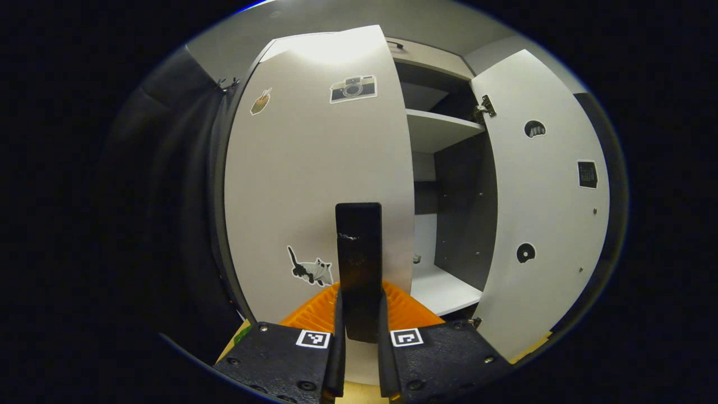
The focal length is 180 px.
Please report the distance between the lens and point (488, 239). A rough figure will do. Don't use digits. Three hundred thirty-three millimetres
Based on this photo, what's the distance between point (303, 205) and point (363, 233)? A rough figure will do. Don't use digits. Eighty-one millimetres
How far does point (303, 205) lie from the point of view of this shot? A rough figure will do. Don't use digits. One hundred sixty-four millimetres
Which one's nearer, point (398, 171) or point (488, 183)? Point (398, 171)
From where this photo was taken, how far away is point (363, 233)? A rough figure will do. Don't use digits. One hundred eight millimetres
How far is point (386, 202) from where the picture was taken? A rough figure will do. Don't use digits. One hundred forty-five millimetres
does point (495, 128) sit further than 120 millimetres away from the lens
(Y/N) Y
